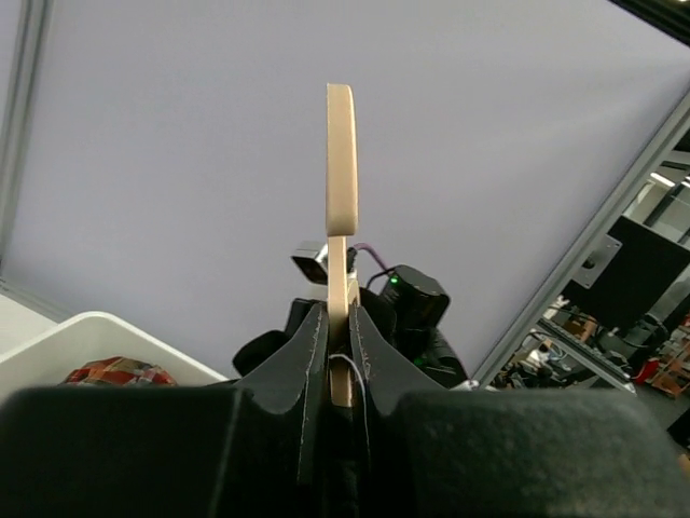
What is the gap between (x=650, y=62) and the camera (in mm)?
626

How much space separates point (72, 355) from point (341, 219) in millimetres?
738

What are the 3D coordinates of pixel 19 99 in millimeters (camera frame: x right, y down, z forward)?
(-611, -305, 777)

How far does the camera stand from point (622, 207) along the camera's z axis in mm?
696

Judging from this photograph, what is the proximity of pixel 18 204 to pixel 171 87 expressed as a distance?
1.434 feet

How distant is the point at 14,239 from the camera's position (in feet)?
2.94

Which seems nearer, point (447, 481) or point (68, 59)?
point (447, 481)

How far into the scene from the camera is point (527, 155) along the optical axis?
68.8 centimetres

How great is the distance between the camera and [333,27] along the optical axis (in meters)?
0.67

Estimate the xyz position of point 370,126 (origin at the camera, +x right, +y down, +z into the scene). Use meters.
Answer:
(0.040, -0.230, 0.710)

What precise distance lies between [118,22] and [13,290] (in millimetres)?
604

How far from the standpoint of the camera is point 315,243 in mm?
421

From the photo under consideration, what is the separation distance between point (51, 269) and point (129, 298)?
189mm

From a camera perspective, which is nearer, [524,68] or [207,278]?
[524,68]

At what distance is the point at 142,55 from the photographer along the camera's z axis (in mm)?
731

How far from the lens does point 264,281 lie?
2.730 ft

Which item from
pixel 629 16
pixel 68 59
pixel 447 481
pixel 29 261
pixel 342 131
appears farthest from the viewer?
pixel 29 261
